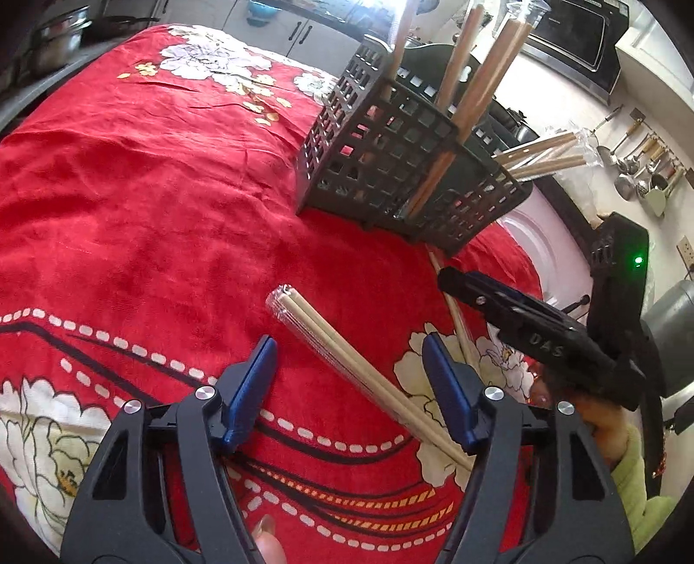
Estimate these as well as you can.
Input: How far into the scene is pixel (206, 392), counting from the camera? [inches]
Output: About 2.8 in
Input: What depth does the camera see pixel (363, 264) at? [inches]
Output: About 6.9 in
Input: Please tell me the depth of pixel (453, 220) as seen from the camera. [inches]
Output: About 8.7 in
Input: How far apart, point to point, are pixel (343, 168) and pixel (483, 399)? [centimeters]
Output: About 14.5 cm
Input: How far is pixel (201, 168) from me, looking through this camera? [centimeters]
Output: About 13.6 cm
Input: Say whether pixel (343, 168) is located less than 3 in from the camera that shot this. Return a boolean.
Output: False
